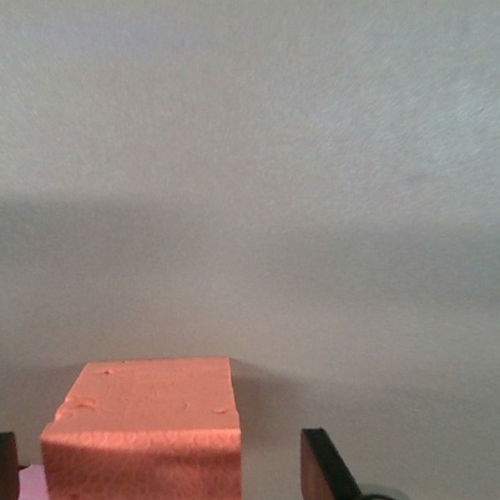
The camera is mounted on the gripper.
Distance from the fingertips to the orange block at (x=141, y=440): 3.3 cm.
